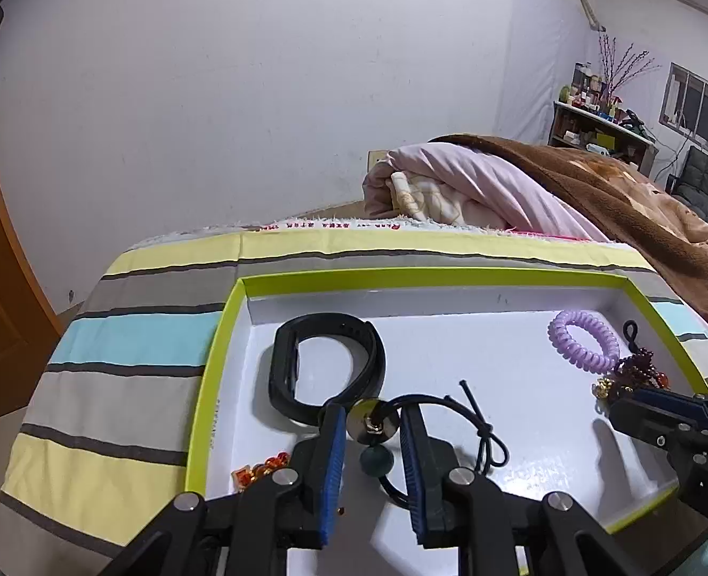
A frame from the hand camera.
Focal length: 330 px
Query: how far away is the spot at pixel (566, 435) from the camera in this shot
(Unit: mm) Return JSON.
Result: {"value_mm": 127}
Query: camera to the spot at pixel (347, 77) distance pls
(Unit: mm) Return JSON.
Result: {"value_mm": 1002}
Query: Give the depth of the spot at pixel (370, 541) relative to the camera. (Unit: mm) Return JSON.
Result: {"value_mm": 95}
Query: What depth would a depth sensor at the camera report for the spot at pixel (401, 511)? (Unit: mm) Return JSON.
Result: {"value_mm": 104}
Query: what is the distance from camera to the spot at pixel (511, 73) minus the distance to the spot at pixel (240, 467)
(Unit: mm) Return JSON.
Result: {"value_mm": 1217}
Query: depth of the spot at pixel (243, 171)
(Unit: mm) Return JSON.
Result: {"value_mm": 1021}
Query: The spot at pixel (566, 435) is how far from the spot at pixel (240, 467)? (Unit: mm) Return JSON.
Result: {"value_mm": 157}
